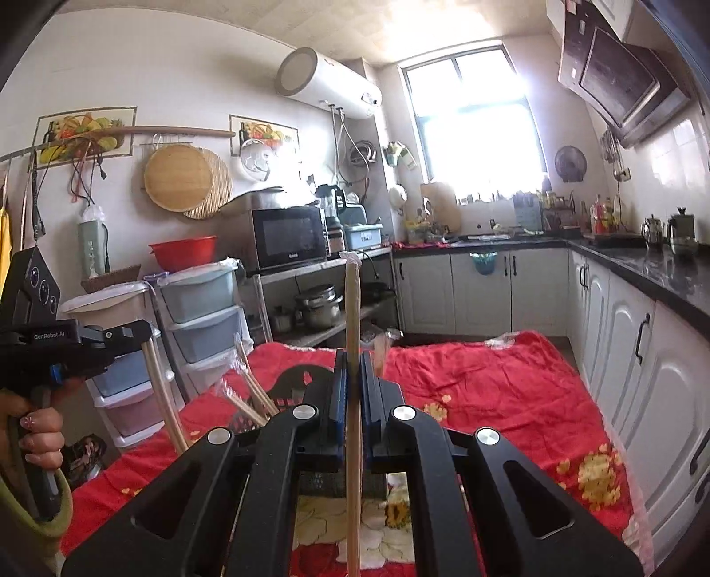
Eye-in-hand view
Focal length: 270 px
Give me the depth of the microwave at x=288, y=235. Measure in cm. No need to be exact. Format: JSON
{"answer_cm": 117}
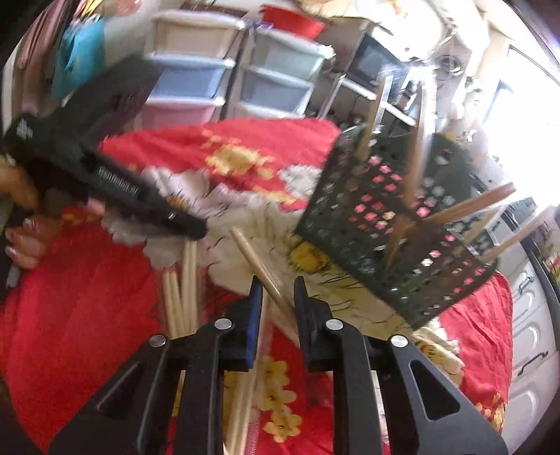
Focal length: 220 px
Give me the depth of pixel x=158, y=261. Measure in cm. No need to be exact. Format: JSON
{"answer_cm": 15}
